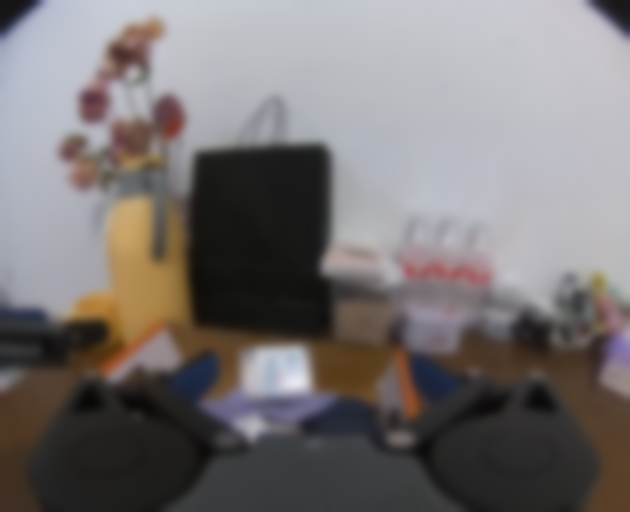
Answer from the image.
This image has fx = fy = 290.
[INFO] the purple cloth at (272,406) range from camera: 0.294 metres
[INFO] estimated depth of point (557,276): 0.506 metres
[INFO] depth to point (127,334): 0.406 metres
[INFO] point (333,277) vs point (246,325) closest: Point (333,277)
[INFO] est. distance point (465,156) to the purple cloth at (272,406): 0.539 metres
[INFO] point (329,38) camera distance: 0.436 metres
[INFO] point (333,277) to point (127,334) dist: 0.354 metres
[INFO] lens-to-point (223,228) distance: 0.491 metres
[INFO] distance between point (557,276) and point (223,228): 0.727 metres
